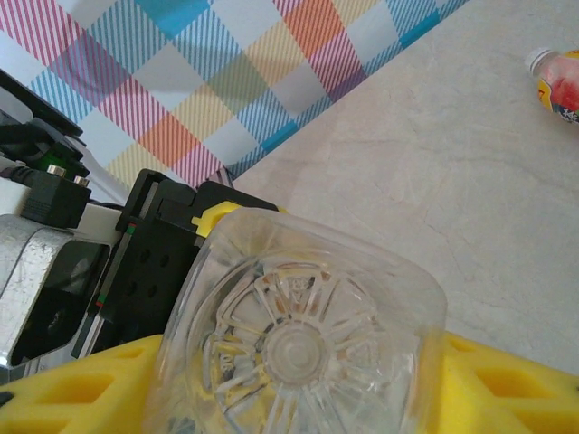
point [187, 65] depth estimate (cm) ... 61.3
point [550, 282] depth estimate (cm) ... 33.5
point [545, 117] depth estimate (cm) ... 42.7
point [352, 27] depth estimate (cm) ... 65.7
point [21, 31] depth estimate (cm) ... 51.8
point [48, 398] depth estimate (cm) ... 6.2
